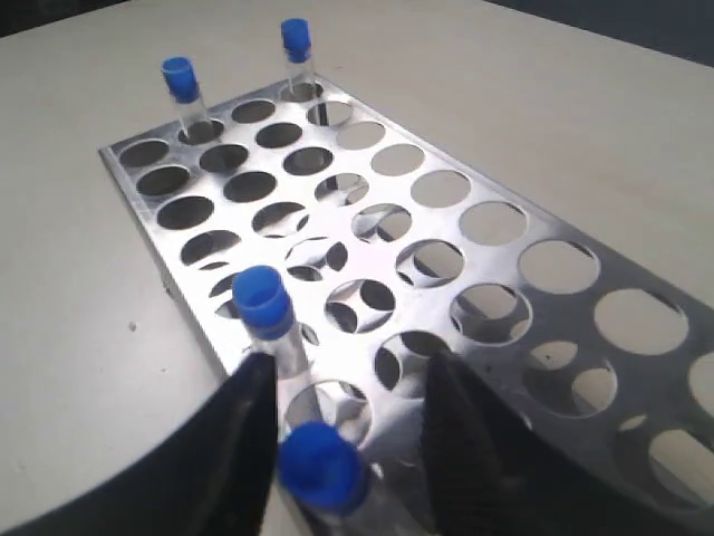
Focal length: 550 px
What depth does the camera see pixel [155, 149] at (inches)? 9.6
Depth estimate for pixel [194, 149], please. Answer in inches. 9.4
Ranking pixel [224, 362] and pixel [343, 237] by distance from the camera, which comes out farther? pixel [343, 237]
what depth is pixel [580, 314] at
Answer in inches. 5.8
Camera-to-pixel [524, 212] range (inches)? 7.1
